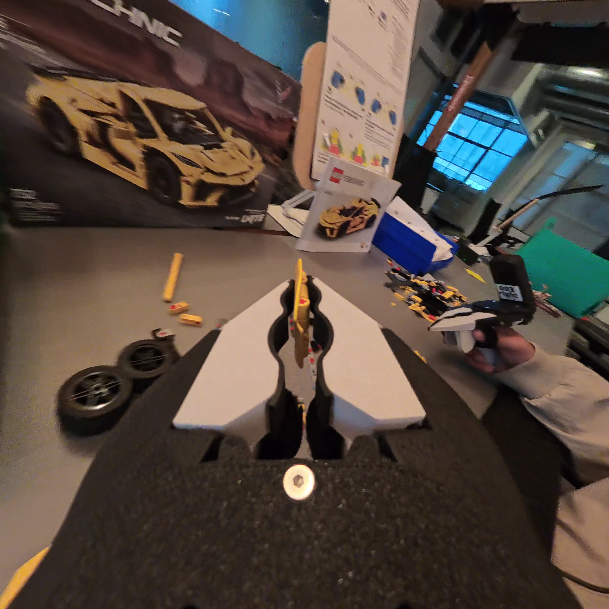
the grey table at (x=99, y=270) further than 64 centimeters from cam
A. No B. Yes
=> A. No
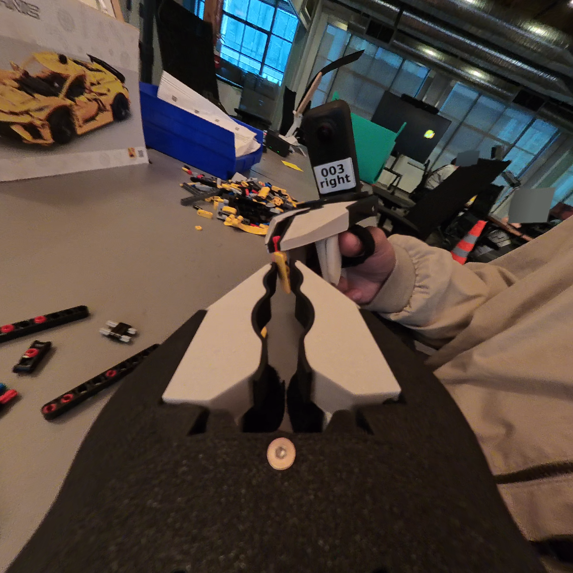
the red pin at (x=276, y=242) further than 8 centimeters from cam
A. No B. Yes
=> B. Yes
